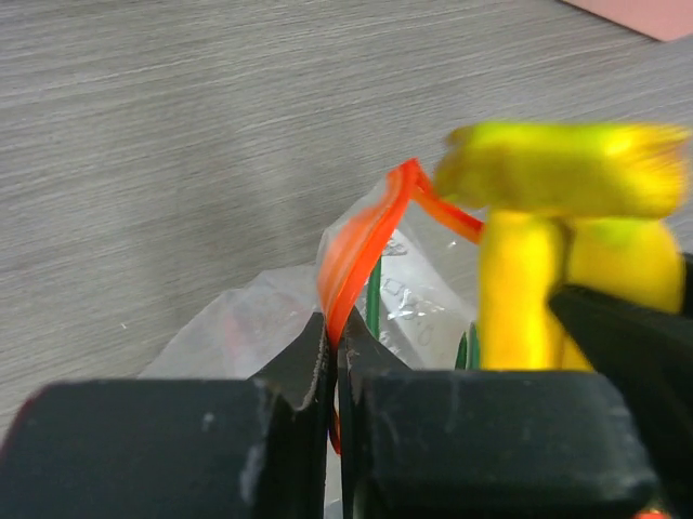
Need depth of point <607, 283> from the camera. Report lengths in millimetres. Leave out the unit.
137

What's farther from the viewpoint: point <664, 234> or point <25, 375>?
point <25, 375>

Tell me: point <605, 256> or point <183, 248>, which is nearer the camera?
point <605, 256>

